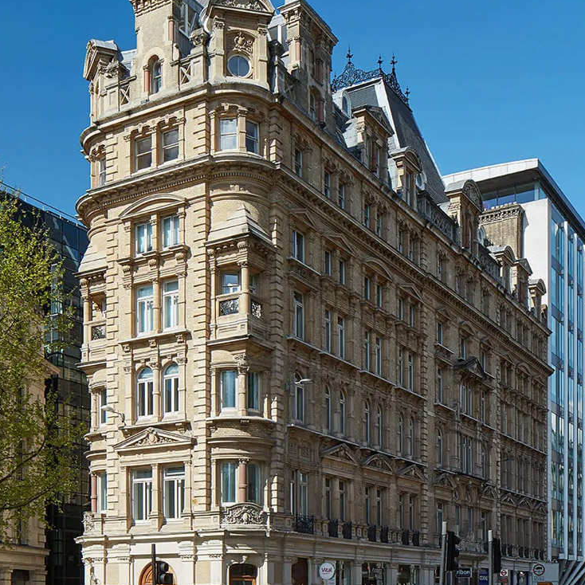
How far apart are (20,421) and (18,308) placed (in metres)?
3.62

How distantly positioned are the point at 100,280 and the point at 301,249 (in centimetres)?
911

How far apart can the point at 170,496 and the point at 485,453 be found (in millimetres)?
32417

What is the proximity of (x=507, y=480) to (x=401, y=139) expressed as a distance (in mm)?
25792

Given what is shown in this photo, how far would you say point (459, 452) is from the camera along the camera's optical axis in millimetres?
65862

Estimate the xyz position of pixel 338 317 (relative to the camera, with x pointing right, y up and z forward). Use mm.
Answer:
(2144, -1174, 51495)

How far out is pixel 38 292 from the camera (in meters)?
37.4

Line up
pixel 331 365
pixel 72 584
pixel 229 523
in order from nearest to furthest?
1. pixel 229 523
2. pixel 331 365
3. pixel 72 584

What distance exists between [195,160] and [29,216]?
23631mm

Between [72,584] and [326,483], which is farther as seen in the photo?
[72,584]

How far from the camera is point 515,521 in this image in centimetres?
7736

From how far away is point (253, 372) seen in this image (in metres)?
44.2

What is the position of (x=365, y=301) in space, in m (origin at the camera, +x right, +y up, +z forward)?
(3.54, -0.44, 53.45)

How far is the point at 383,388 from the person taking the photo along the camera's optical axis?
2188 inches

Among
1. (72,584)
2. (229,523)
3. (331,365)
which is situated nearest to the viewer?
(229,523)

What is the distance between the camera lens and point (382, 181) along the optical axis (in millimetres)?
56898

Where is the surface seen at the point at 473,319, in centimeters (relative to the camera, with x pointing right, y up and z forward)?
(1148, -169, 6975)

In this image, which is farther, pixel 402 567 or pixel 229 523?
pixel 402 567

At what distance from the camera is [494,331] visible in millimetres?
73964

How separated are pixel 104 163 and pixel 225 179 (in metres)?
7.65

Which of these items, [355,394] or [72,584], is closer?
[355,394]

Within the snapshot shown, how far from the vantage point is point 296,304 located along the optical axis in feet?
156

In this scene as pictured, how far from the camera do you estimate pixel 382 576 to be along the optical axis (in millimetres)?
53551
